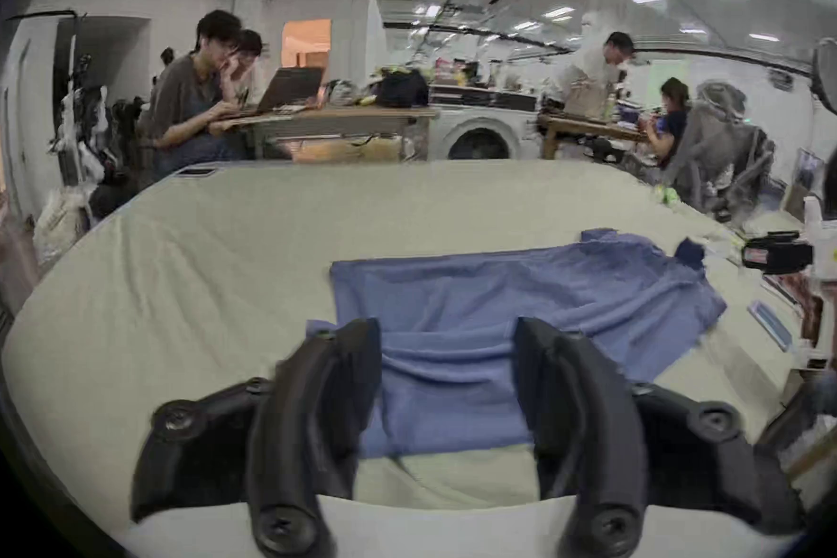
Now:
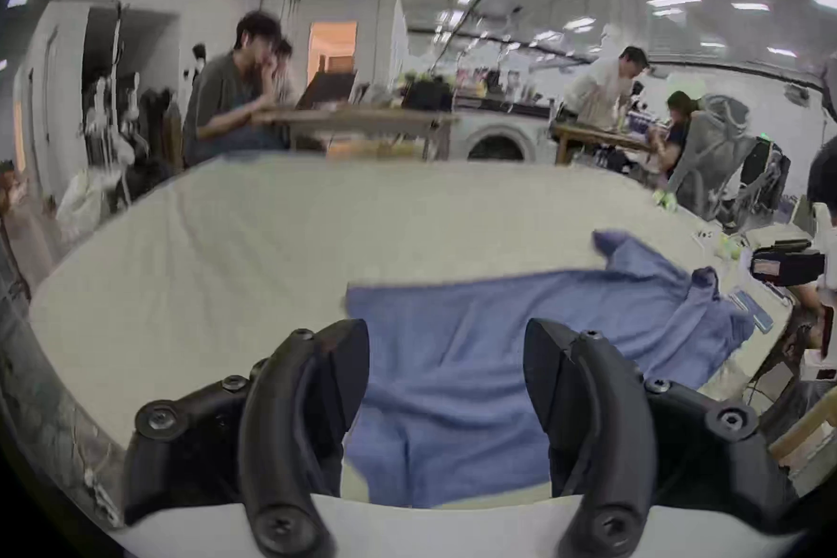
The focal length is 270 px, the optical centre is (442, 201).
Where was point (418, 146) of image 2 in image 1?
[395, 144]
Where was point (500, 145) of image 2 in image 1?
[481, 139]
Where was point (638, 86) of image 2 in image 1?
[622, 73]
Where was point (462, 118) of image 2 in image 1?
[440, 113]
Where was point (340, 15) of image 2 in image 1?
[314, 12]
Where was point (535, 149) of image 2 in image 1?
[520, 142]
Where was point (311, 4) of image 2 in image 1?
[283, 3]
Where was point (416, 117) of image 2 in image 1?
[391, 114]
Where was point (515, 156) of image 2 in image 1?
[499, 151]
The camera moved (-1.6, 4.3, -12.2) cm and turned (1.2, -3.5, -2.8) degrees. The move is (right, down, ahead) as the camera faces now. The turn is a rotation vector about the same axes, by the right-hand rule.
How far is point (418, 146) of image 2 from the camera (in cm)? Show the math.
In image 1: (395, 144)
Lens distortion: small
Corrected for the turn = (395, 144) rotated by (-1.2, 3.5, 2.8) degrees = (415, 149)
Disparity in x = 415 - 418 = -3 px, too small to triangulate
Depth: about 163.6 cm
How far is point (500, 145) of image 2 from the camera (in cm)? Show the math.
In image 1: (481, 139)
Lens distortion: small
Corrected for the turn = (481, 139) rotated by (-1.2, 3.5, 2.8) degrees = (501, 147)
Disparity in y = 147 - 145 = 2 px, too small to triangulate
Depth: about 149.3 cm
